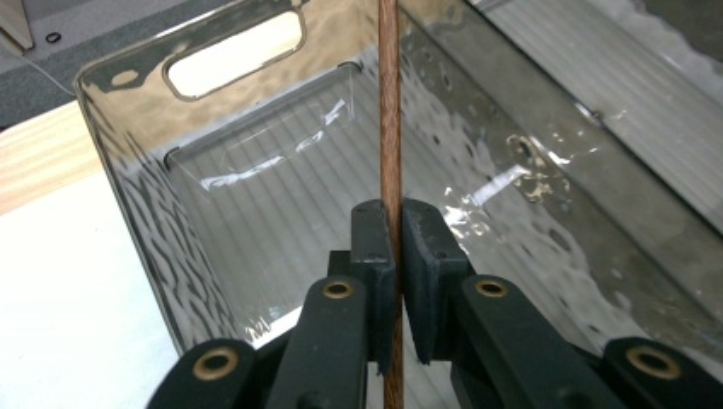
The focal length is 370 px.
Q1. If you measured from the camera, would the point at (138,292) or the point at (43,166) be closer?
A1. the point at (138,292)

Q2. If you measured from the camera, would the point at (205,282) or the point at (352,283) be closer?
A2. the point at (352,283)

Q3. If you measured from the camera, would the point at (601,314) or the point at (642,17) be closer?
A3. the point at (601,314)

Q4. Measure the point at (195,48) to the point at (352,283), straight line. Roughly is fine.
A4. ~185 mm

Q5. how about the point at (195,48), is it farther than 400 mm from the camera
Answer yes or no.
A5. no

